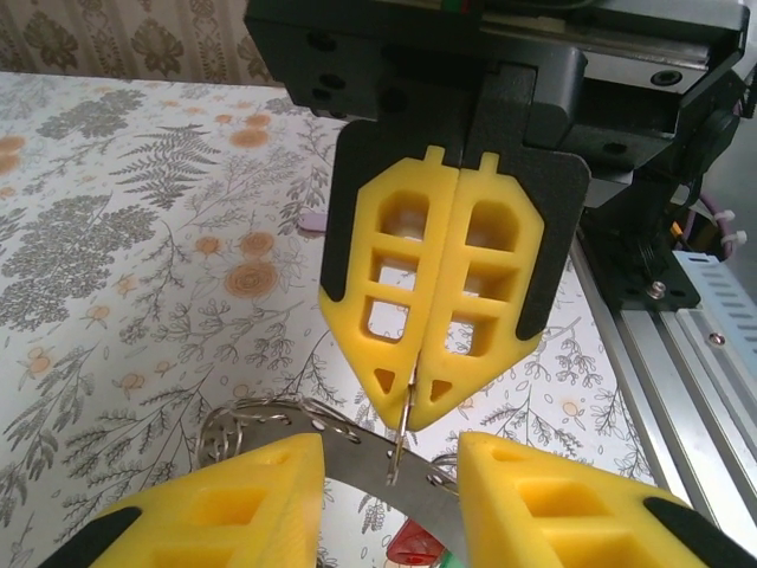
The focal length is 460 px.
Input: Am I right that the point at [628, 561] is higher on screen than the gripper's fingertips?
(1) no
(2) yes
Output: 1
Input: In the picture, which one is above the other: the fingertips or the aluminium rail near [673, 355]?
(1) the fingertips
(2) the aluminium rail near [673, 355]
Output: 2
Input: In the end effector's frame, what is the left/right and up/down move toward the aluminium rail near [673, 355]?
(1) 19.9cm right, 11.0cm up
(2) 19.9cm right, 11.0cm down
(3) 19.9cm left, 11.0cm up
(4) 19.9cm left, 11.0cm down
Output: 2
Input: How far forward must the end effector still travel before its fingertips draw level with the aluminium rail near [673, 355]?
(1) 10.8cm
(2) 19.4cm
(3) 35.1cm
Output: 2
